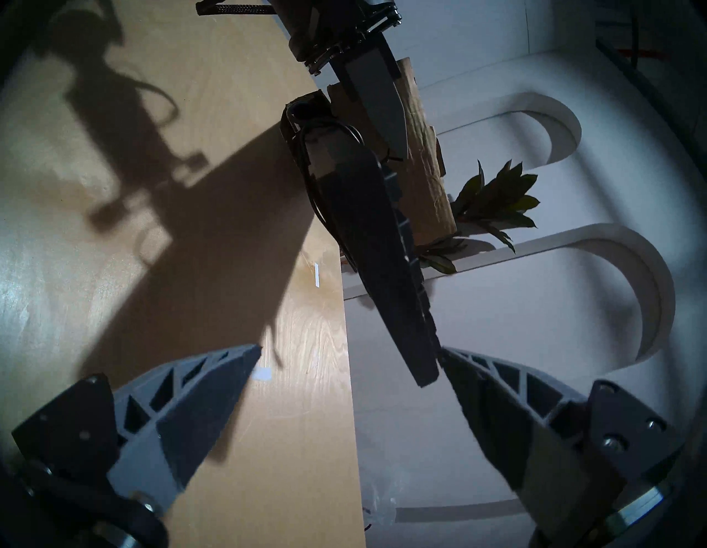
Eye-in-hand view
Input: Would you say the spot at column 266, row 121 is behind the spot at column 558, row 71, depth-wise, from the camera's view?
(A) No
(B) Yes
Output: (A) No
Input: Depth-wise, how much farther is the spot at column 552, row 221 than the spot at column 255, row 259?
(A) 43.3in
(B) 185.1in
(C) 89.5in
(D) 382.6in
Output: (A) 43.3in
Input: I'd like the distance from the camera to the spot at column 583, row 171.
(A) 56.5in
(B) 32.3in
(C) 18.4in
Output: (A) 56.5in
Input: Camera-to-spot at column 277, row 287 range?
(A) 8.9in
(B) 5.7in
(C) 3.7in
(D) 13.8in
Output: (D) 13.8in
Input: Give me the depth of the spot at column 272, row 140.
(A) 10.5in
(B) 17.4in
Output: (B) 17.4in
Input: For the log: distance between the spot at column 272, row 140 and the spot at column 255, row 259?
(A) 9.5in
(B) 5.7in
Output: (A) 9.5in
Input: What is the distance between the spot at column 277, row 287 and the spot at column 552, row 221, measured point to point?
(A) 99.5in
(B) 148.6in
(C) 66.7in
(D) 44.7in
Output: (C) 66.7in
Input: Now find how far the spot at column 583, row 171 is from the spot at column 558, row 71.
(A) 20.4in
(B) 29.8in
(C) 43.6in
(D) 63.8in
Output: (C) 43.6in
